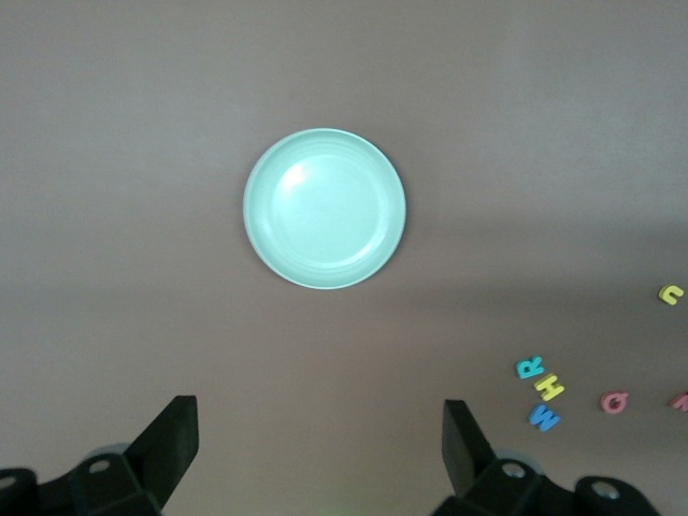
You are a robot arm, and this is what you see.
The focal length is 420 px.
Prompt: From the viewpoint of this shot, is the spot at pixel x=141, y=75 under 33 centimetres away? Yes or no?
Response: no

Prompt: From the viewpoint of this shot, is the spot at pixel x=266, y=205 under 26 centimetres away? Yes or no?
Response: no

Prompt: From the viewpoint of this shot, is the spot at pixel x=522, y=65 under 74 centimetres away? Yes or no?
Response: yes

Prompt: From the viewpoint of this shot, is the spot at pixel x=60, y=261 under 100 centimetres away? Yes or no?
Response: yes

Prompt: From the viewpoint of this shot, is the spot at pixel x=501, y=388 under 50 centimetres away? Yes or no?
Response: no

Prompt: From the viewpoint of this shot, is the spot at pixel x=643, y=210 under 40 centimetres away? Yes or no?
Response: no

